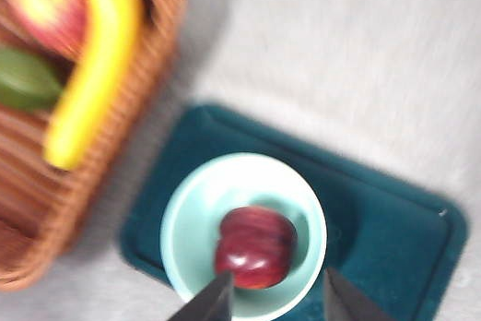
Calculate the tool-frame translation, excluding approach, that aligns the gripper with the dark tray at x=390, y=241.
Right by 91 mm, down by 91 mm.

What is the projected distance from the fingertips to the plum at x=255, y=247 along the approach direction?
159 mm.

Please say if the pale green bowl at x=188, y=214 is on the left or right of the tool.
Left.

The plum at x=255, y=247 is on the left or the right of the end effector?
Left.

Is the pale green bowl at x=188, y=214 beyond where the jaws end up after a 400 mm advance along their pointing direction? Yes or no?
No.

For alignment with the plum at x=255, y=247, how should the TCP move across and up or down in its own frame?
Left by 16 mm, down by 79 mm.

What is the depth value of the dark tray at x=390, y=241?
333 mm.

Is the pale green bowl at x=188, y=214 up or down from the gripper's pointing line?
Down.

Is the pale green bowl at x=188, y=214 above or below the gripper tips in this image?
Above.

